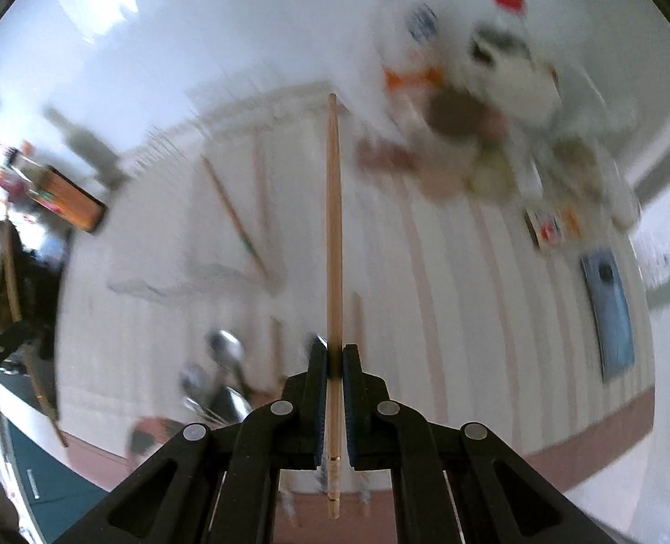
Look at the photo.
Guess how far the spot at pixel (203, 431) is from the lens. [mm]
63 mm

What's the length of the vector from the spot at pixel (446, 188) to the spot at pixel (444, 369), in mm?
188 mm

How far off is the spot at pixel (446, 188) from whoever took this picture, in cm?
27.8 cm

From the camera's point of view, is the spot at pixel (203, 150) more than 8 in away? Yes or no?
yes

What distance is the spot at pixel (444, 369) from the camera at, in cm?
24.7 cm

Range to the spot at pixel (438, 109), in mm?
202 mm

